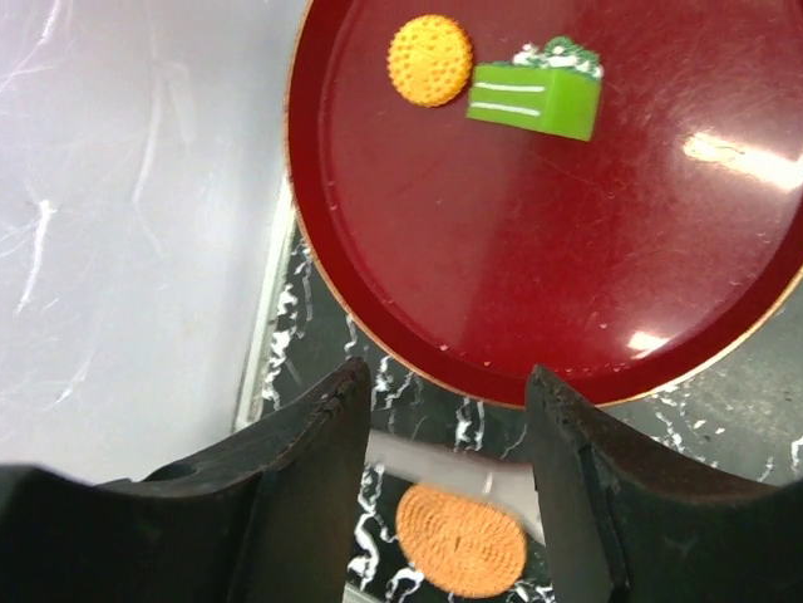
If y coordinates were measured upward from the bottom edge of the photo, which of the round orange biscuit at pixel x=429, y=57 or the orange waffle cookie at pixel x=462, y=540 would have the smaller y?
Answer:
the orange waffle cookie
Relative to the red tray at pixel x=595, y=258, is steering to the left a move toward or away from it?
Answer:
away from
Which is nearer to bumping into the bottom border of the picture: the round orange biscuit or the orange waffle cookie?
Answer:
the orange waffle cookie
